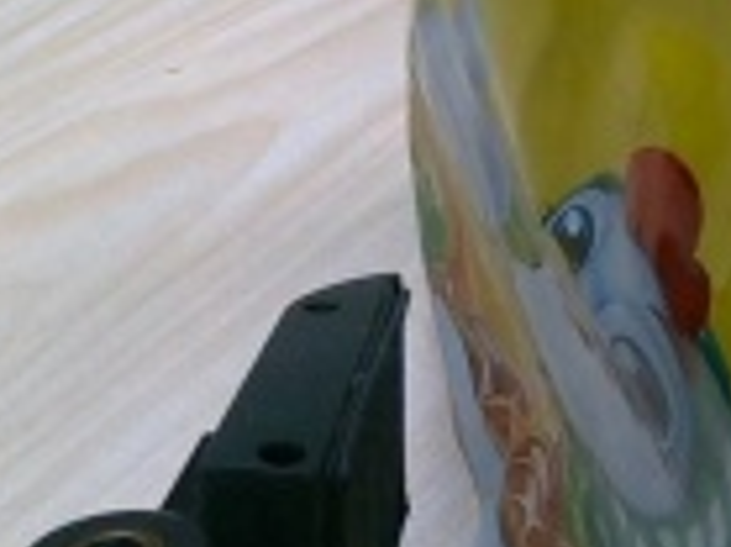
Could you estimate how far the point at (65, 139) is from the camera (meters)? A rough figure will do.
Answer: 0.24 m
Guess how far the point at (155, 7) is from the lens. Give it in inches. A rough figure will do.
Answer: 10 in
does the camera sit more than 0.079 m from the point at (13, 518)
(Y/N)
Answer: Y
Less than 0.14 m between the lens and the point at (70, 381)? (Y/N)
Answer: N
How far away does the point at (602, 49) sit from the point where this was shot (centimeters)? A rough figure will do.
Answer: 7 cm
